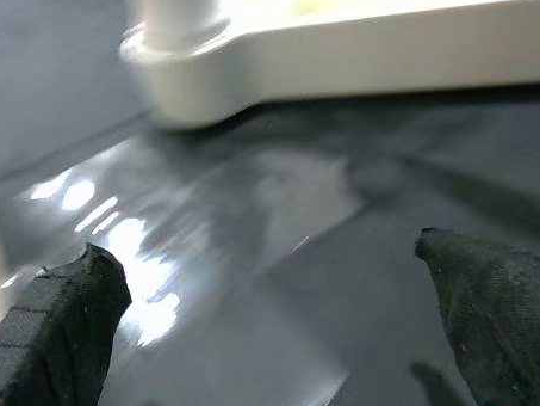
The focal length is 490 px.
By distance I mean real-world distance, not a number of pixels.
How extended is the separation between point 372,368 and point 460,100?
0.14 meters

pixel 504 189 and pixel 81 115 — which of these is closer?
pixel 504 189

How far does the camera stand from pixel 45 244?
200 mm

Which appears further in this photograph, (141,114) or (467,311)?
(141,114)

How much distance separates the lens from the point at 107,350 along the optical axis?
0.09m

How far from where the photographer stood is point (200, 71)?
0.730ft

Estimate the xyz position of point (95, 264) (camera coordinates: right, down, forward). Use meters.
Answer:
(-0.033, 0.012, 0.091)

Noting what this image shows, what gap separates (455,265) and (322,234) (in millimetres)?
93

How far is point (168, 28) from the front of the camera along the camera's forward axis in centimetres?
21.1

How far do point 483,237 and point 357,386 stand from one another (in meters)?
0.07

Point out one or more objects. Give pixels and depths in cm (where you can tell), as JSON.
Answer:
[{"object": "white tabletop", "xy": [398, 34]}, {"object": "glossy black sheet", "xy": [255, 266], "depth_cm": 17.8}]

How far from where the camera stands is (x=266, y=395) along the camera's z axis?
0.464 feet

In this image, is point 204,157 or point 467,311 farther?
point 204,157

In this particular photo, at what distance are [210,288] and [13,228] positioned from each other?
0.335 ft

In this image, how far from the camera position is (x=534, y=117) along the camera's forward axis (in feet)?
0.69

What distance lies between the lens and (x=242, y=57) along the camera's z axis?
228mm

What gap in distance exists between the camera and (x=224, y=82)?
0.23 metres

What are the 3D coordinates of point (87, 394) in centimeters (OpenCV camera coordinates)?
(-3.1, 3.2, 7.9)
